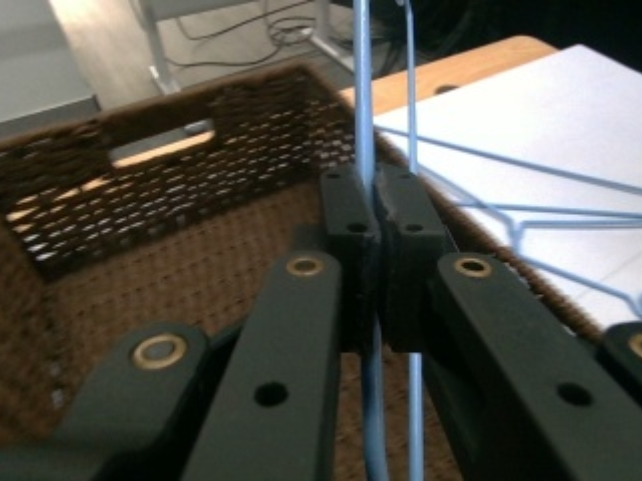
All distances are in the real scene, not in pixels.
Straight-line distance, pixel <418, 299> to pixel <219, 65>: 2.059 metres.
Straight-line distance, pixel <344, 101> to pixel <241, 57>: 1.844 metres.
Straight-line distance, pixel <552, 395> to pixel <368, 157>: 0.081 metres.
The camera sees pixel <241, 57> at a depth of 1.986 metres.
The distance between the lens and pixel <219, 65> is 1.933 metres.
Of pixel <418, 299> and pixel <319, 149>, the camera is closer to pixel <418, 299>.
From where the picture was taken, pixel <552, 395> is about 0.052 metres away.
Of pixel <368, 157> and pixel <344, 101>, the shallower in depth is pixel <368, 157>.
